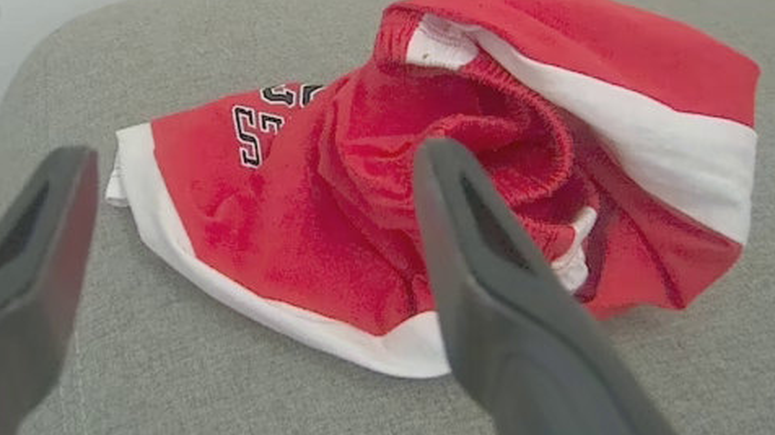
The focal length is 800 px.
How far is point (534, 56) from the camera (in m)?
0.262
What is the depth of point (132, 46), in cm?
43.3
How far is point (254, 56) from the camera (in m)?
0.417
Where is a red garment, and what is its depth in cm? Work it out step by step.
Position in the image: (590, 96)
Edges: (163, 257), (752, 91)
Span in the image = √((752 - 163)² + (257 - 91)²) = 612 px
Actual span ≈ 21.2 cm
Distance from the camera = focal length · actual span / span in the image = 800 · 21.2 / 612 = 27.7 cm
